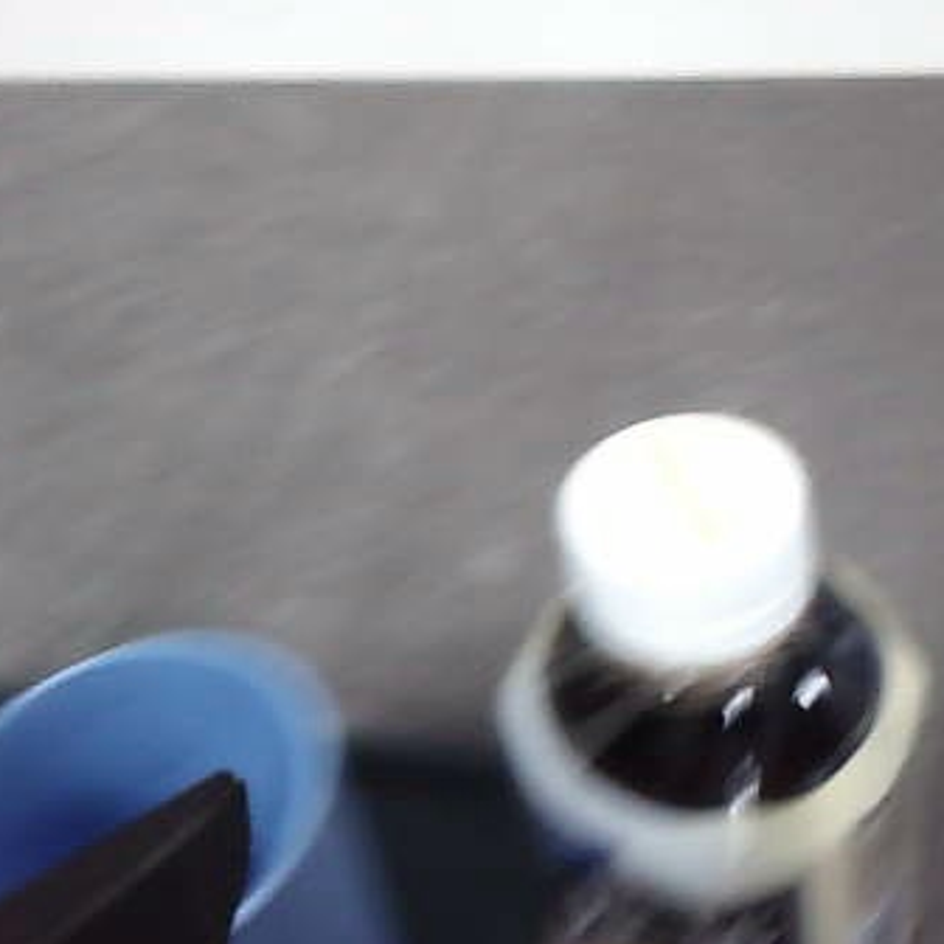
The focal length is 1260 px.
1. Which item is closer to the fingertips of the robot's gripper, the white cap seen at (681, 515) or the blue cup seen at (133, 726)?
The white cap.
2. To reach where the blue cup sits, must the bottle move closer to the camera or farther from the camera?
Farther.
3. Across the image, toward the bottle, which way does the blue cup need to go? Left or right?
Right.
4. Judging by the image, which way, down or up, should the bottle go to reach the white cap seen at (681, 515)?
Up.
